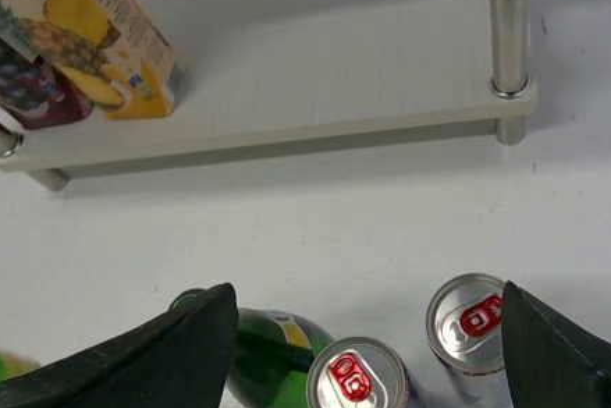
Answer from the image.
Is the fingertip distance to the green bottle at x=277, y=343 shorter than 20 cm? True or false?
True
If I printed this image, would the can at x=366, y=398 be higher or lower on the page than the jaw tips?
Lower
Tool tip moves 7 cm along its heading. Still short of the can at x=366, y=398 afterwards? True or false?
False
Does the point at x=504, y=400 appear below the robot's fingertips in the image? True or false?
True
